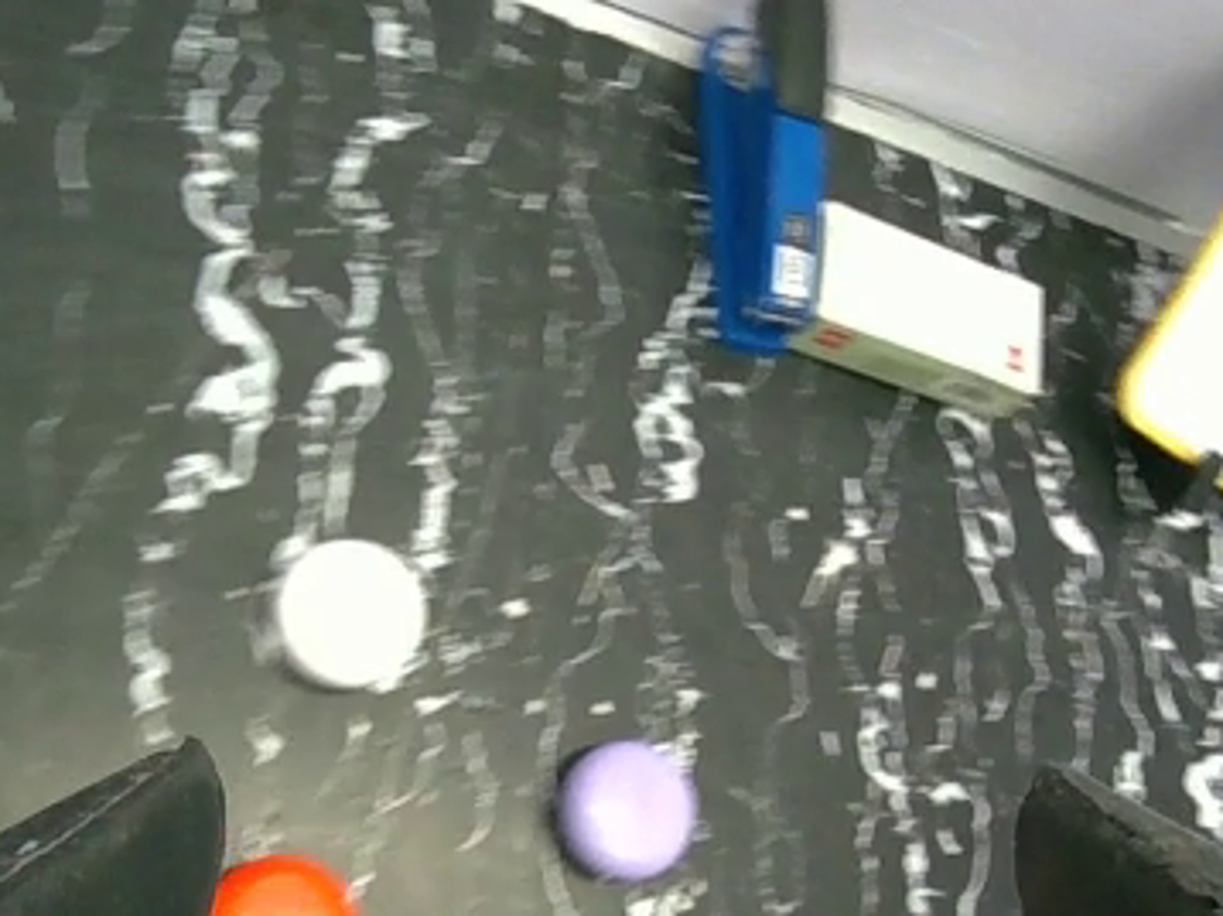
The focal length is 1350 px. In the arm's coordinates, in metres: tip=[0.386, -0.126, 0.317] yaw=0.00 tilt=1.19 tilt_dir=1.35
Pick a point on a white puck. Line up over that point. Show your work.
White puck: at (353, 593)
Where the gripper would land: (146, 906)
Gap right in the picture ≈ 0.053 m
Gap up in the picture ≈ 0.103 m
Picture right, in the arm's axes = (cos(yaw), sin(yaw)) = (cos(0.00), sin(0.00)) = (1.000, 0.000)
Picture up, in the arm's axes = (-sin(yaw), cos(yaw)) = (0.000, 1.000)
Move = gap right · picture right + gap up · picture up = 0.053 · (1.000, 0.000) + 0.103 · (0.000, 1.000) = (0.053, 0.103) m
New position = tip + move = (0.386, -0.126) + (0.053, 0.103) = (0.439, -0.023) m
Distance to move = √(0.053² + 0.103²) = 0.116 m
Lined up to begin with (within 0.02 m)? 0.116 ≥ 0.02, so no
